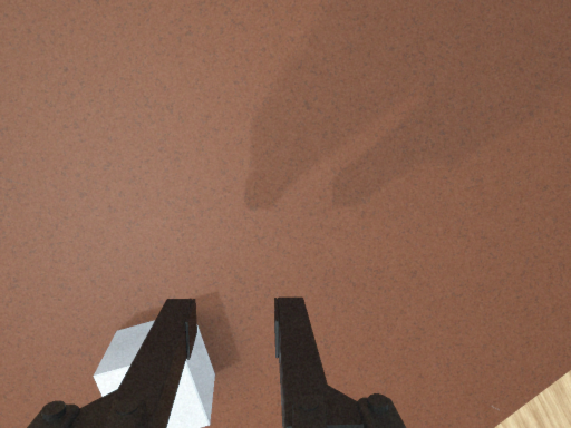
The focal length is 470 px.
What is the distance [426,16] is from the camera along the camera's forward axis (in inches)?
8.11

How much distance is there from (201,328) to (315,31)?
5.98 inches

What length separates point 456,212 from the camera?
0.23 metres

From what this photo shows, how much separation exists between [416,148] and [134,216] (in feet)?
0.45

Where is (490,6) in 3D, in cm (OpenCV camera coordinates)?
(9.1, -9.2, 20.7)

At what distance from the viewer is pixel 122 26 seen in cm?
19.7

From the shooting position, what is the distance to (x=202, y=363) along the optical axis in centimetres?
22.4

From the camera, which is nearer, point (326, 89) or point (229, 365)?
point (326, 89)

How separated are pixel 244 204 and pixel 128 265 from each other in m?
0.06

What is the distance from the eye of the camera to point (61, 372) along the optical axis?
0.778 feet

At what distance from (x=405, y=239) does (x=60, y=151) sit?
16.7 cm

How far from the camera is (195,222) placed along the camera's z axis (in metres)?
0.22

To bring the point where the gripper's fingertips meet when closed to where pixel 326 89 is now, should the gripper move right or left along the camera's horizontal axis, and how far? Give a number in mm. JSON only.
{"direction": "right", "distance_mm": 35}

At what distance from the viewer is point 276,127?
8.40 inches

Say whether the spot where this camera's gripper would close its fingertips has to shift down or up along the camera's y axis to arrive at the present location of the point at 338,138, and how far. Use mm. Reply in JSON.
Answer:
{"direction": "up", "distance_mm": 69}

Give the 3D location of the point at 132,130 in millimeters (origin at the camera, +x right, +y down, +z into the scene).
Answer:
(-68, -37, 208)

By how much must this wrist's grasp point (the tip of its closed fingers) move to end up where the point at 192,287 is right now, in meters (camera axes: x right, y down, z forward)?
(-0.029, 0.002, 0.074)

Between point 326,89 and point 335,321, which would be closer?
point 326,89

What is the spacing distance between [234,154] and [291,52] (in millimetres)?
52

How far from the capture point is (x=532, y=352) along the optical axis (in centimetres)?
25.8

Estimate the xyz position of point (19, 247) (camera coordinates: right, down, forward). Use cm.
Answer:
(-12.4, 1.6, 21.8)

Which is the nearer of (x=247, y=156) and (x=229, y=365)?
(x=247, y=156)

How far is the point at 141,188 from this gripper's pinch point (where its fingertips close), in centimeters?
9.0

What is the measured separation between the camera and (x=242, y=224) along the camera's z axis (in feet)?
0.74

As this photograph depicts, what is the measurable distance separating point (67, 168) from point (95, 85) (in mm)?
40
